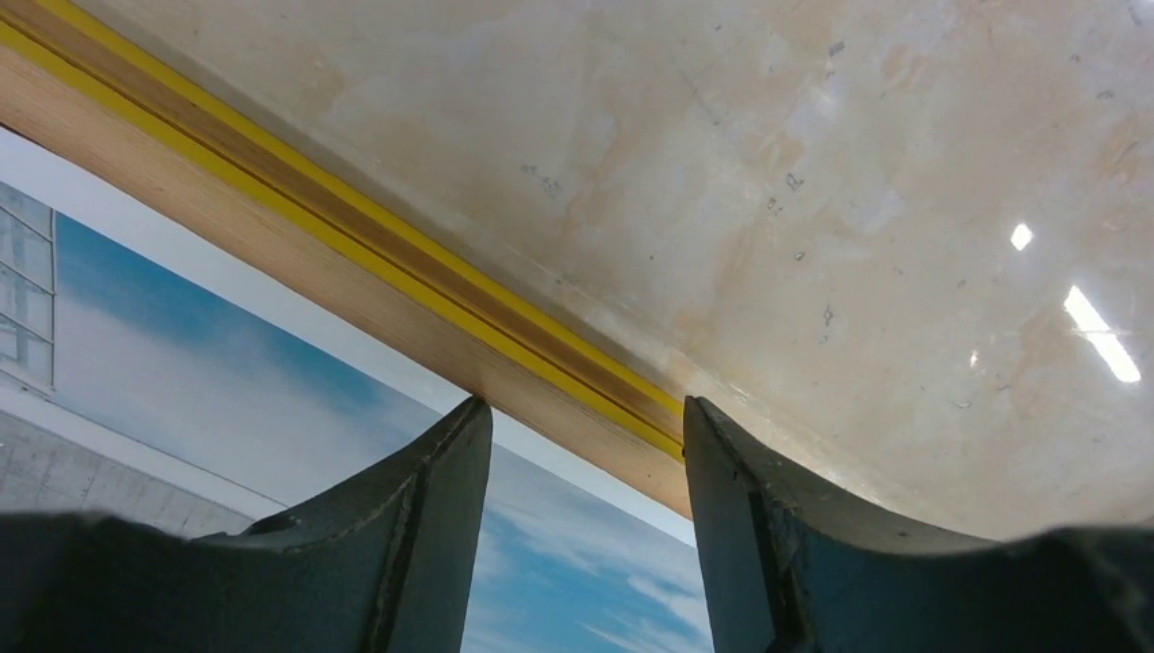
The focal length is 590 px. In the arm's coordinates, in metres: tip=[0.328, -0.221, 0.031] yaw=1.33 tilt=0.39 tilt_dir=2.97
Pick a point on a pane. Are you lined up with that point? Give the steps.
Pane: pixel (37, 218)
Going straight down, the gripper lands at: (586, 402)
Offset right in the picture ~ -0.129 m
Offset up in the picture ~ 0.046 m
Picture right, in the arm's axes = (cos(yaw), sin(yaw)) = (cos(1.33), sin(1.33)) = (0.238, 0.971)
Picture up, in the arm's axes = (-sin(yaw), cos(yaw)) = (-0.971, 0.238)
Move = offset right * picture right + offset up * picture up = -0.129 * (0.238, 0.971) + 0.046 * (-0.971, 0.238) = (-0.075, -0.114) m
Target = tip + move = (0.328, -0.221) + (-0.075, -0.114) = (0.253, -0.335) m
Distance to move = sqrt((-0.075)**2 + (-0.114)**2) = 0.136 m
Lined up (within 0.02 m)? 0.136 >= 0.02, so no
